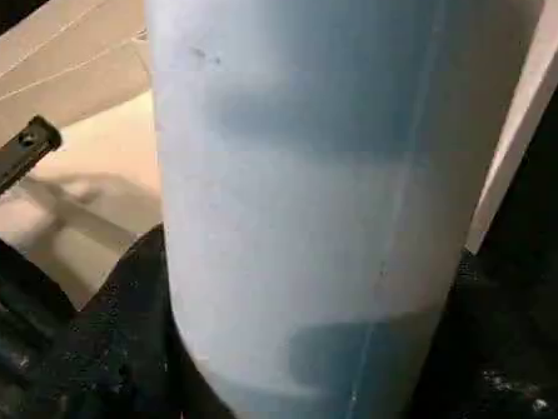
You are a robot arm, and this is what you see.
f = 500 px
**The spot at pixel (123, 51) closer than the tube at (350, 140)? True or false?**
False.

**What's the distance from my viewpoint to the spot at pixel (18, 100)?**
Approx. 351 mm.

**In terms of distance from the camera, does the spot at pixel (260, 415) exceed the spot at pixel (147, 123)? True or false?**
False.

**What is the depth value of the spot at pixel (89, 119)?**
Approx. 369 mm.

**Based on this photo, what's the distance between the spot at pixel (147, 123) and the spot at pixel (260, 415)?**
Approx. 305 mm.

